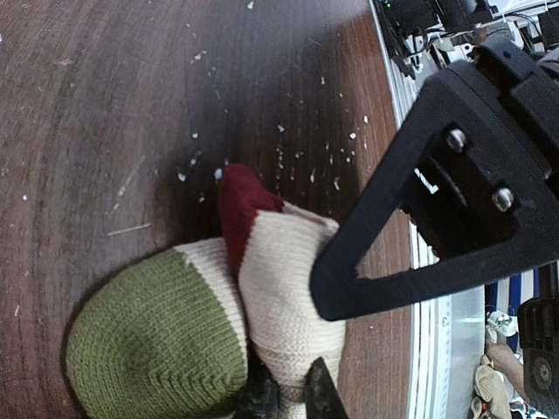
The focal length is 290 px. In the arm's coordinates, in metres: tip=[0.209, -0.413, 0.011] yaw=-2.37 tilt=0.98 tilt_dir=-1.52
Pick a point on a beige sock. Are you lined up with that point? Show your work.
Beige sock: at (288, 288)
Spot straight below the gripper: (265, 364)
Error right in the picture ≈ -0.017 m, ignoring height (the point only appears right of the landing spot because of the viewpoint)
Error up in the picture ≈ 0.029 m
Picture right, in the arm's axes = (cos(yaw), sin(yaw)) = (cos(-2.37), sin(-2.37)) = (-0.717, -0.697)
Picture up, in the arm's axes = (-sin(yaw), cos(yaw)) = (0.697, -0.717)
Move = error right × picture right + error up × picture up = -0.017 × (-0.717, -0.697) + 0.029 × (0.697, -0.717) = (0.032, -0.009) m
Target = tip + move = (0.209, -0.413) + (0.032, -0.009) = (0.241, -0.422) m
Distance to move = √(0.032² + (-0.009)²) = 0.033 m
Lined up (within 0.02 m)? 0.033 ≥ 0.02, so no
